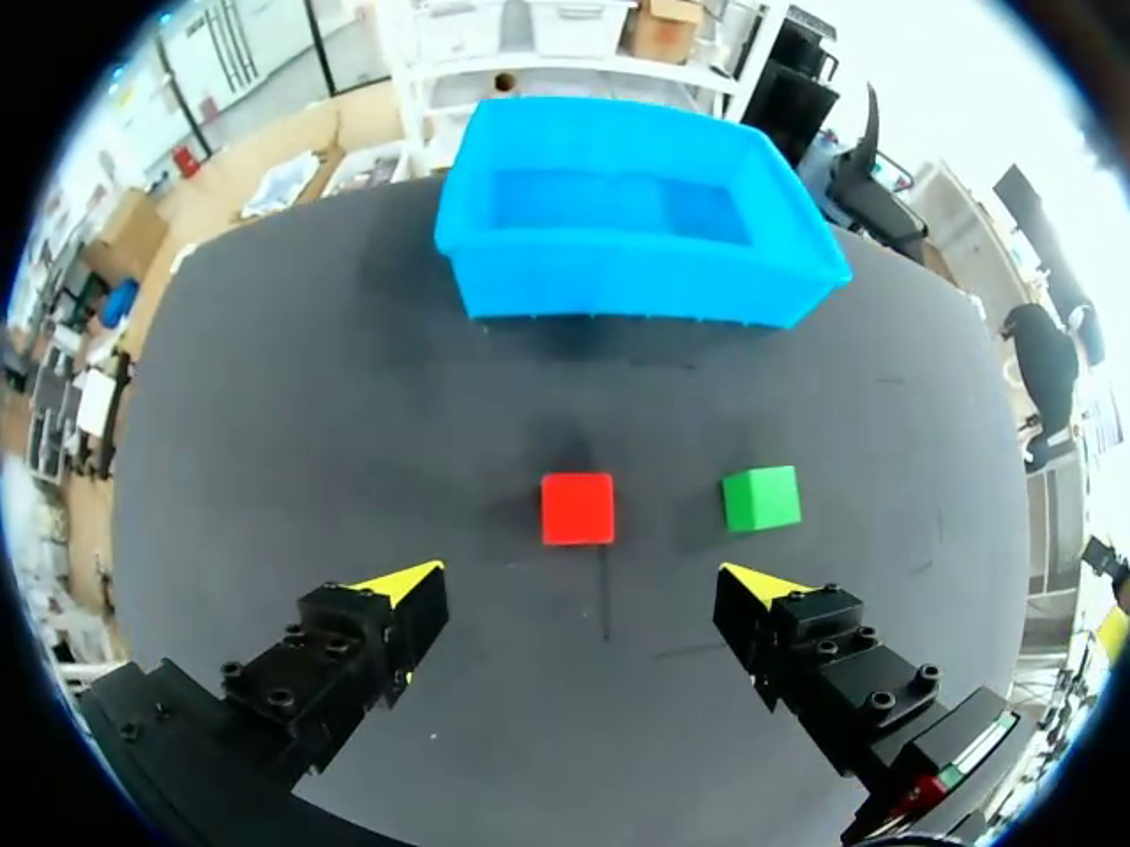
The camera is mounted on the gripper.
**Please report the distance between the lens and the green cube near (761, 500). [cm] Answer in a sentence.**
The distance from the camera to the green cube near (761, 500) is 17 cm.

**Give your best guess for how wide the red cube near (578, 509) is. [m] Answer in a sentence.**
For the red cube near (578, 509), the width is 0.03 m.

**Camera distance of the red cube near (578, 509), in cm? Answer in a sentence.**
In camera coordinates, the red cube near (578, 509) has a depth of 16 cm.

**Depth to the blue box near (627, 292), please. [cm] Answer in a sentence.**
The estimated depth of the blue box near (627, 292) from the camera is 19 cm.

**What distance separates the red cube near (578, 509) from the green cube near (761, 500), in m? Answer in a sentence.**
The straight-line distance between the red cube near (578, 509) and the green cube near (761, 500) is 0.09 m.

